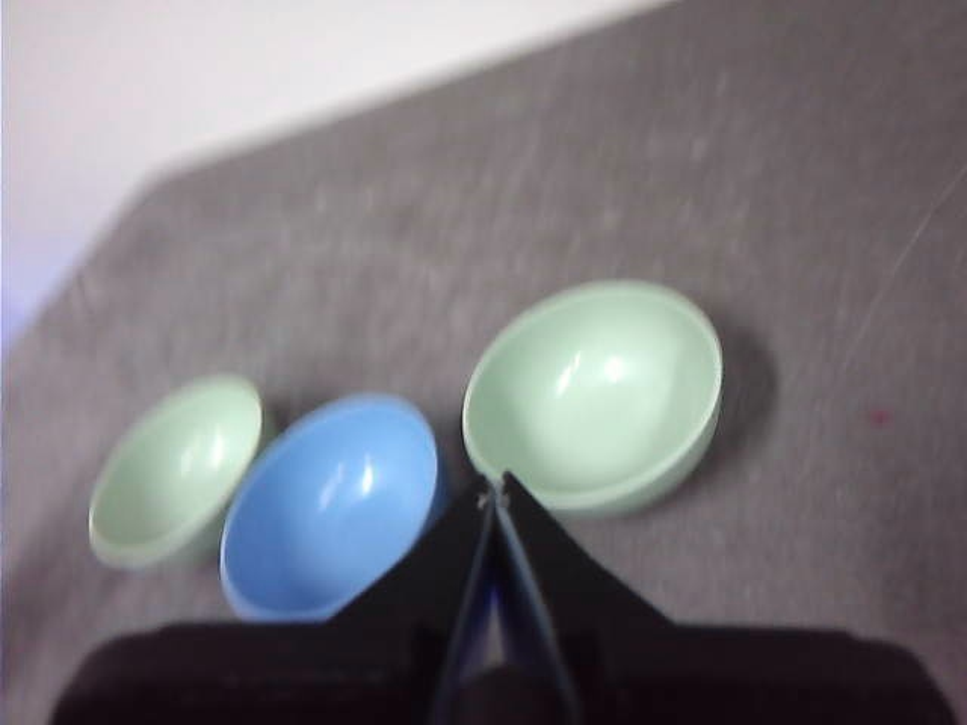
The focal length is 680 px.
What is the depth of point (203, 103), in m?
0.899
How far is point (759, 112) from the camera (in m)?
0.500
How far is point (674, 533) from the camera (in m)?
0.334
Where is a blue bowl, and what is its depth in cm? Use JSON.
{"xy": [343, 491], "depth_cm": 43.4}
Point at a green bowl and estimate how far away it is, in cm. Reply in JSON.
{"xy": [596, 391], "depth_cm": 40.0}
